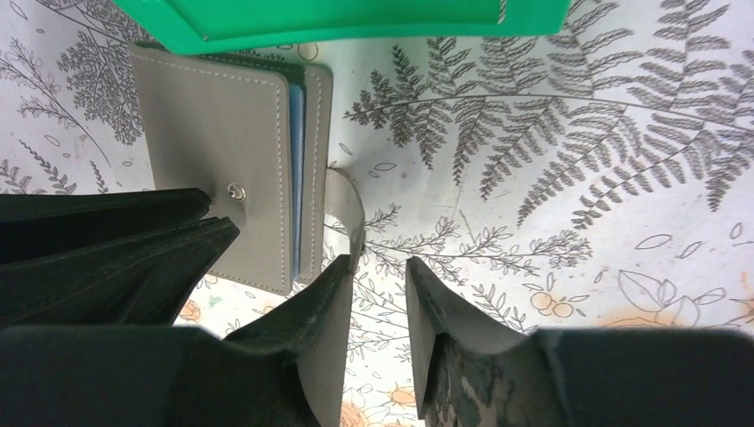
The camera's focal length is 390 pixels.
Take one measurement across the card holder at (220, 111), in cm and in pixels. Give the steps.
Physical span ≈ 8.0 cm
Edge pixels: (151, 164), (325, 176)
Span in pixels = √((325 − 151)² + (176 − 164)²) = 174 px
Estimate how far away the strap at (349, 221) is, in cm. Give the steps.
Physical span ≈ 3.9 cm
Edge pixels: (327, 169), (362, 251)
Span in pixels = √((362 − 327)² + (251 − 169)²) = 89 px
Depth = focal length × physical span / span in pixels = 390 × 3.9 / 89 = 17.1 cm
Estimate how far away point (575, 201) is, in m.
0.149
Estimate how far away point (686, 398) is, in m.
0.030
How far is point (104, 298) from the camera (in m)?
0.118
